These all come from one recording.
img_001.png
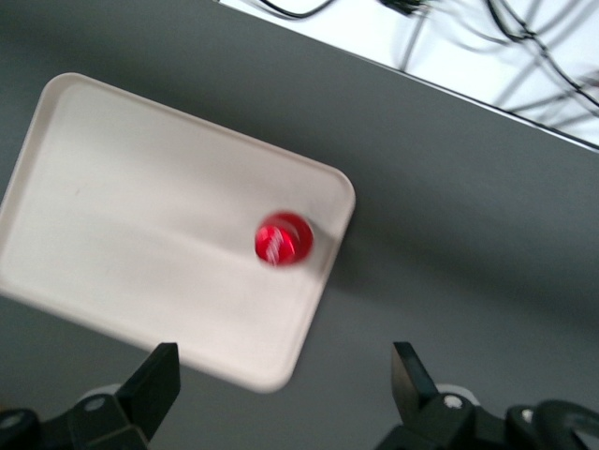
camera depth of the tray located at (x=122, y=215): 0.422 m.
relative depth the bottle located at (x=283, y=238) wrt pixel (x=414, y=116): -0.094 m.
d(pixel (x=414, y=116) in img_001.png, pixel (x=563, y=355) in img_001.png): 0.332 m.
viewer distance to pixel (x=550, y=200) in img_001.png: 0.420 m.
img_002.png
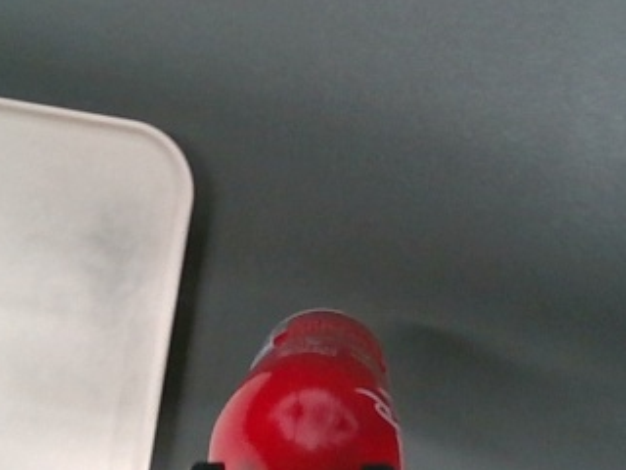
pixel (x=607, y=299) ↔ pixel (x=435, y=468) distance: 0.120 m.
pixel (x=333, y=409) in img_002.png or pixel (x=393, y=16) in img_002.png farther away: Pixel (x=393, y=16) in img_002.png.
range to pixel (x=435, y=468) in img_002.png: 0.373 m.
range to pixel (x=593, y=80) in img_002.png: 0.363 m.
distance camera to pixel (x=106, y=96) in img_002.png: 0.375 m.
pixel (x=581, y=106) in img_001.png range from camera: 0.424 m.
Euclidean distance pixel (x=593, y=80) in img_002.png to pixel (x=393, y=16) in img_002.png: 0.102 m.
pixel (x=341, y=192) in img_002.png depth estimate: 0.371 m.
